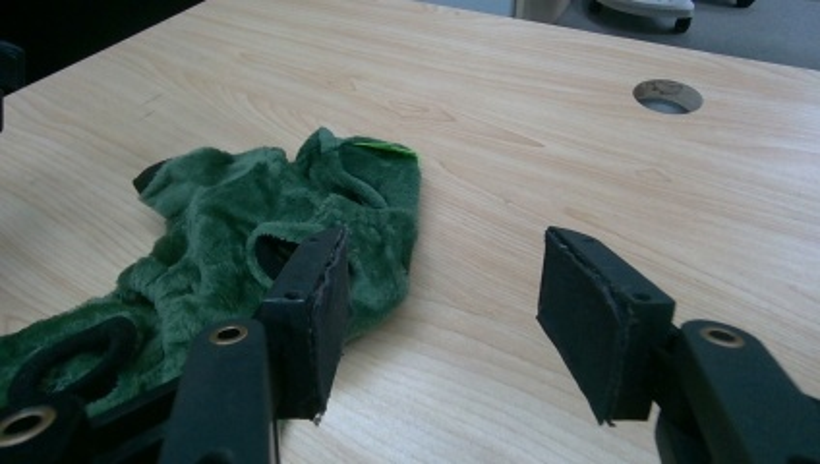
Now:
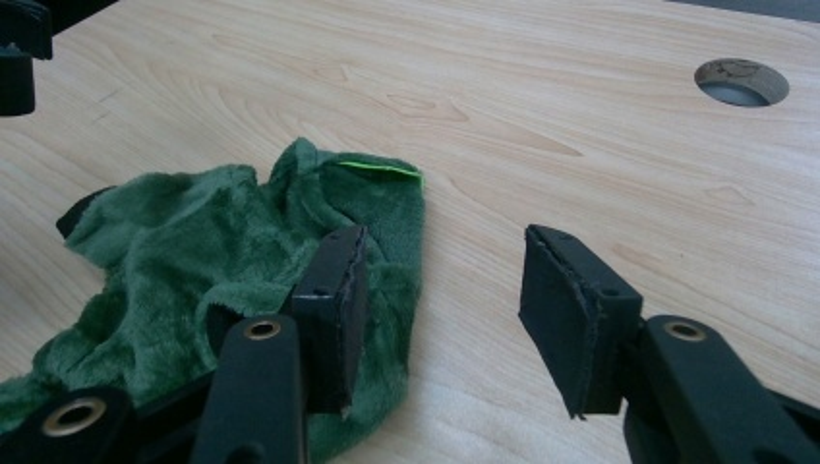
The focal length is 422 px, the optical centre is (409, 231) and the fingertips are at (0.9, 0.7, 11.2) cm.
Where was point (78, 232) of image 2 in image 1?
[151, 188]
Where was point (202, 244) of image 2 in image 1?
[248, 199]
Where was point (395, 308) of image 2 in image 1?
[400, 236]
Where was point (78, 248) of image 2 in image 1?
[149, 201]
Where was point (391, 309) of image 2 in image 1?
[397, 236]
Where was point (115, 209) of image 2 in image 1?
[181, 171]
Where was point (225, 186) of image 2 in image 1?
[262, 161]
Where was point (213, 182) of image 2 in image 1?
[252, 159]
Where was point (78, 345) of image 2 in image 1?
[154, 266]
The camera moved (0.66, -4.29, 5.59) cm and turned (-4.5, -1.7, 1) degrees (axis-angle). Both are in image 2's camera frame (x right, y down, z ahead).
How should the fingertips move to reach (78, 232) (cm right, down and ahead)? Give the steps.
In image 1: (151, 188)
Lens distortion: small
Corrected for the turn = (151, 188) rotated by (4.5, 1.7, -1) degrees = (164, 160)
Parallax in x = 164 - 78 = 86 px
Pixels from centre = 164 - 409 = -245 px
Depth = (focal length · move right - pixels from centre · move ahead) / parallax = (422 · 0.66 - (-245) · 5.59) / 86 = (278.52 - (-1369.55)) / 86 = 1648.07 / 86 = 19.2 cm
Right of the camera ≈ -15.2 cm
Down from the camera ≈ 0.1 cm
Offset = (right, down, depth) - fingertips = (-15.2, 0.1, 19.2) - (0.9, 0.7, 11.2) = (-16.1, -0.6, 8.0) cm
Is that point where the fingertips would close? no
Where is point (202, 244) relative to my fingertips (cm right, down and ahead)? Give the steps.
In image 1: (248, 199)
Lens distortion: small
Corrected for the turn = (248, 199) rotated by (4.5, 1.7, -1) degrees = (260, 169)
Parallax in y = 169 - 244 = -75 px
Pixels from centre = 169 - 231 = -62 px
Depth = (focal length · move down - pixels from centre · move ahead) / parallax = (422 · (-4.29) - (-62) · 5.59) / (-75) = (-1810.38 - (-346.58)) / (-75) = -1463.8 / (-75) = 19.5 cm
Right of the camera = (x - centre x) · depth / focal length = (202 - 409) · 19.5 / 422 = -9.6 cm
Down from the camera = (y - centre y) · depth / focal length = (244 - 231) · 19.5 / 422 = 0.6 cm
Offset = (right, down, depth) - fingertips = (-9.6, 0.6, 19.5) - (0.9, 0.7, 11.2) = (-10.5, -0.1, 8.3) cm
Is that point where the fingertips would close? no
